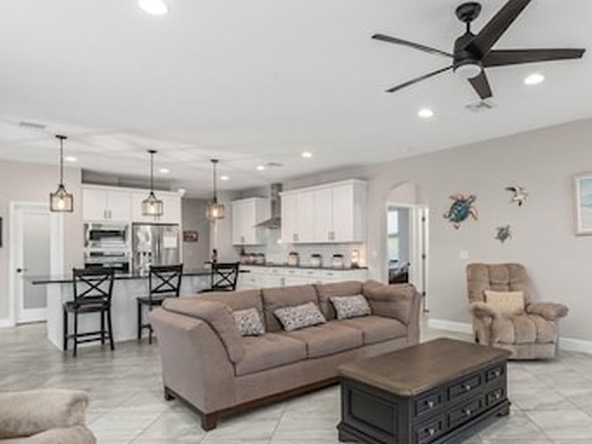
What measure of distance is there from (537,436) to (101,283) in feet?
17.3

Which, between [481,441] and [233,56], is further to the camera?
[233,56]

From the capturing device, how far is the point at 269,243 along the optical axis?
31.7 ft

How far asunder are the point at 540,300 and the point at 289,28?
167 inches

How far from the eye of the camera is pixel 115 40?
3.06 metres

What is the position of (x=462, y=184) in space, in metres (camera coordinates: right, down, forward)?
(2.45, -0.53, 5.60)

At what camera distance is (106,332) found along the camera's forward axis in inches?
230

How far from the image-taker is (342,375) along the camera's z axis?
102 inches

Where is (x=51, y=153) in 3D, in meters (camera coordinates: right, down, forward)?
(-3.49, -0.97, 6.78)

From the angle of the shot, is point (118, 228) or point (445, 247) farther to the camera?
point (118, 228)

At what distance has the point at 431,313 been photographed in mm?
6078

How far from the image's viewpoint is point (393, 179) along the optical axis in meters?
6.68

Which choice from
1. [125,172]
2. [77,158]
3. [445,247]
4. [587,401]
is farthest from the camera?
[125,172]

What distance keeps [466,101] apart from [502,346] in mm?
2569

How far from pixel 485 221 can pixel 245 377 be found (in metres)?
3.89

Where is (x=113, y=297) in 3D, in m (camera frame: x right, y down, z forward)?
(-2.34, 1.04, 5.89)

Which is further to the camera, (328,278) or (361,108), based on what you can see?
(328,278)

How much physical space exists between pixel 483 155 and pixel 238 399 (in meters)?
4.39

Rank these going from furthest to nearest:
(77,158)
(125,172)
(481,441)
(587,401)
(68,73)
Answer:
(125,172)
(77,158)
(68,73)
(587,401)
(481,441)

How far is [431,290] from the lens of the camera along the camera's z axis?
607cm

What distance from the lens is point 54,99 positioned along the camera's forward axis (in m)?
4.31

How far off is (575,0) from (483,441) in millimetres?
2791

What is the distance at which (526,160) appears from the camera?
4.82m
